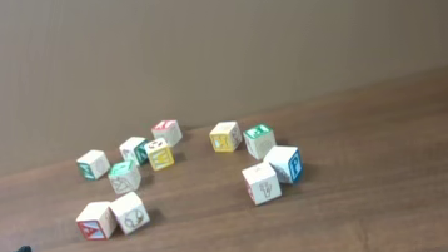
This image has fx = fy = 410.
- Width across the bee cube located at <258, 174>, please. Measure in meters.
- around 0.031 metres
